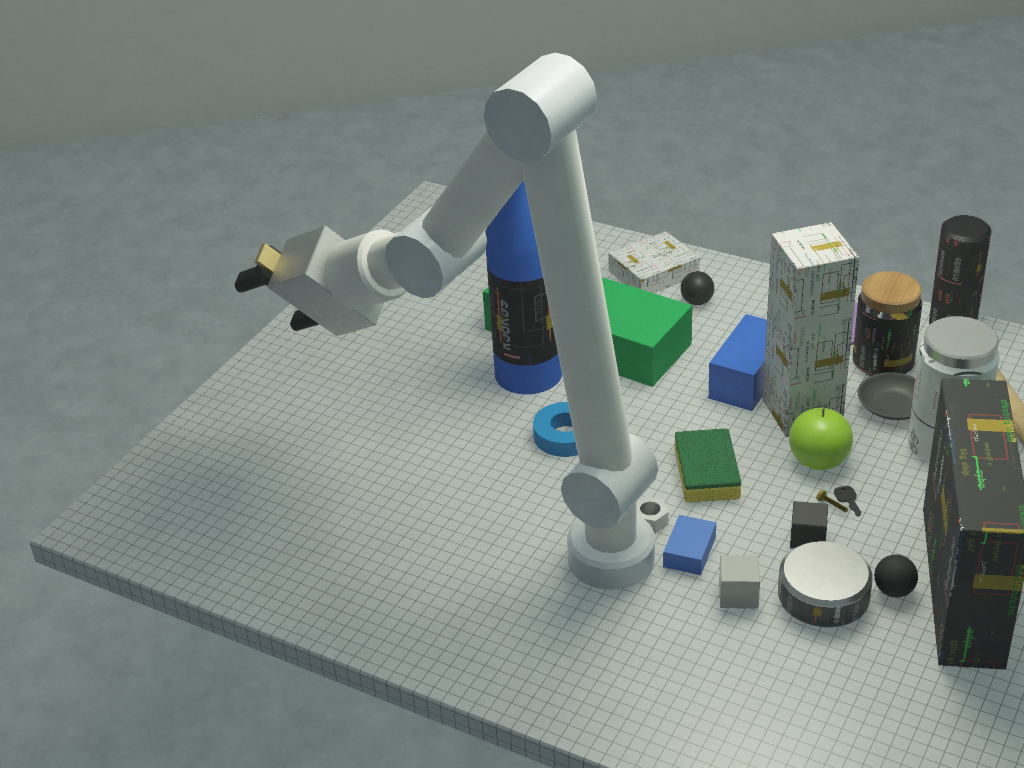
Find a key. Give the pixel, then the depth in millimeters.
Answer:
(847,497), 1607 millimeters

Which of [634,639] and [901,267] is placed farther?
[901,267]

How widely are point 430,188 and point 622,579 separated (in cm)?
78.8

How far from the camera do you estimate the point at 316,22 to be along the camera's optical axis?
396.7 centimetres

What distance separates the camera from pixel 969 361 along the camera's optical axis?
1552 millimetres

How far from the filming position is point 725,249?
349.6 centimetres

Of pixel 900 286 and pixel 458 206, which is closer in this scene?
pixel 458 206

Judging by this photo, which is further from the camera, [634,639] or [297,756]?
[297,756]

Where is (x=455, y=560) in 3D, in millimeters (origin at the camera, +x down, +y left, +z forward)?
(172, 55, 1569)

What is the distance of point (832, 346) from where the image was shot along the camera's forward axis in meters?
1.630

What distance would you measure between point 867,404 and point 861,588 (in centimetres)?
30.6

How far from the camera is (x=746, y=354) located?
5.664ft

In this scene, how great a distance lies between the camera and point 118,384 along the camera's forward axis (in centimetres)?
322.2

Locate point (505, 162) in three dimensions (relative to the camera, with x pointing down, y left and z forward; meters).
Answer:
(-0.181, 0.005, 1.314)

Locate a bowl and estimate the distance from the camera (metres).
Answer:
(888, 395), 1.730 metres

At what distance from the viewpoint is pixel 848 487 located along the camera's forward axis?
5.311 feet

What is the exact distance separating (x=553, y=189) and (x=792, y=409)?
0.482 m

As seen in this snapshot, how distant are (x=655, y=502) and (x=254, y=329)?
189.5 centimetres

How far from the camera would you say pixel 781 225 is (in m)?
3.561
